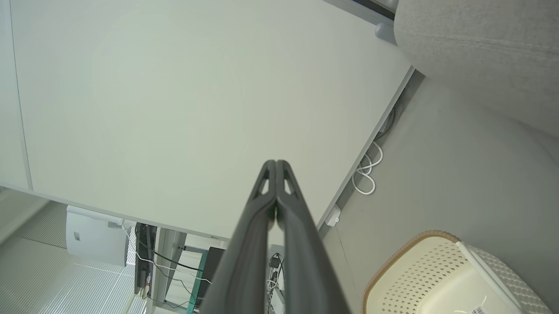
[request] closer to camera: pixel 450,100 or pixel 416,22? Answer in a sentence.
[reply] Of the two, pixel 450,100 and pixel 416,22, the one nearest the camera is pixel 416,22.
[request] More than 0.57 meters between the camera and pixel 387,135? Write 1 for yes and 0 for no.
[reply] 1
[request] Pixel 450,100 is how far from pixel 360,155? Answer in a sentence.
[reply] A straight line from pixel 360,155 to pixel 450,100 would be 0.323 meters long.
